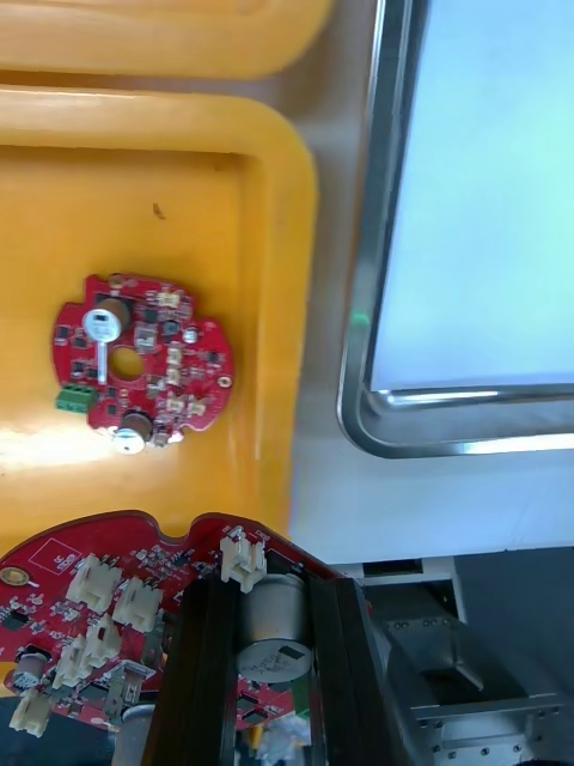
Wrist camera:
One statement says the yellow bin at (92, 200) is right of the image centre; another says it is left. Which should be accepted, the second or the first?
the second
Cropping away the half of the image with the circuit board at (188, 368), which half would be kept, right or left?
right
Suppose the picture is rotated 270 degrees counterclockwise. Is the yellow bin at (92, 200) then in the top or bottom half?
top
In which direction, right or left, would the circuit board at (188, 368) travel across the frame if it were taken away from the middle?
left
